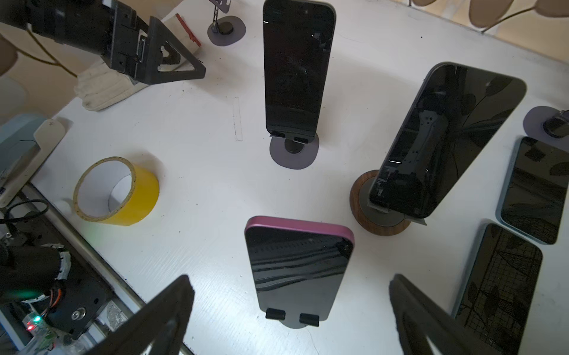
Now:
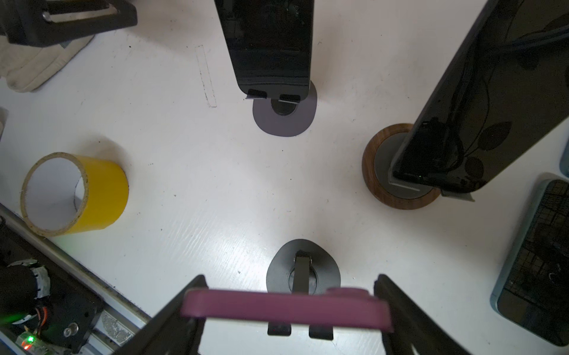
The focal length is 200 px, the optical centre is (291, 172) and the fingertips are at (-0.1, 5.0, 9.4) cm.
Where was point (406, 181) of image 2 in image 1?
[379, 205]
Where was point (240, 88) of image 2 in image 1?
[267, 127]
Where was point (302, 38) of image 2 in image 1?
[309, 102]
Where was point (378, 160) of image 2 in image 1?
[362, 194]
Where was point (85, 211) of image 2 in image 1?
[127, 204]
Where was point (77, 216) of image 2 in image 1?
[120, 207]
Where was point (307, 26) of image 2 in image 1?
[316, 95]
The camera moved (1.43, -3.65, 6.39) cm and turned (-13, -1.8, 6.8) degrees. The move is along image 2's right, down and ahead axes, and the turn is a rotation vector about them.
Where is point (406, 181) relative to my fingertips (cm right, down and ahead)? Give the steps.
In image 1: (379, 205)
Lens distortion: small
With the camera's turn undone = (379, 205) rotated by (13, 1.8, -6.8) degrees = (387, 148)
Parallax in y = 148 − 181 = -33 px
Pixels from centre = 148 − 172 = -24 px
Depth = (focal length × move down − pixels from centre × move ahead) / parallax = (200 × (-3.65) − (-24) × 6.39) / (-33) = (-730 − (-153.36)) / (-33) = -576.64 / (-33) = 17.5 cm
Right of the camera = (x − centre x) × depth / focal length = (406 − 291) × 17.5 / 200 = 10.1 cm
Down from the camera = (y − centre y) × depth / focal length = (181 − 172) × 17.5 / 200 = 0.8 cm
Offset = (right, down, depth) − fingertips = (10.1, 0.8, 17.5) − (-0.1, 5.0, 9.4) = (10.2, -4.2, 8.1) cm
Is that point where the fingertips would close? no
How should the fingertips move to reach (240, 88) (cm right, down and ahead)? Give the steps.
In image 1: (267, 127)
Lens distortion: small
With the camera's turn undone = (267, 127) rotated by (13, 1.8, -6.8) degrees = (263, 79)
Parallax in x = 263 − 240 = 23 px
Pixels from centre = 263 − 291 = -28 px
Depth = (focal length × move right − pixels from centre × move ahead) / parallax = (200 × 1.43 − (-28) × 6.39) / 23 = (286 − (-178.92)) / 23 = 464.92 / 23 = 20.2 cm
Right of the camera ≈ -5.1 cm
Down from the camera ≈ -8.0 cm
Offset = (right, down, depth) − fingertips = (-5.1, -8.0, 20.2) − (-0.1, 5.0, 9.4) = (-5.0, -13.0, 10.8) cm
Is that point where the fingertips would close? no
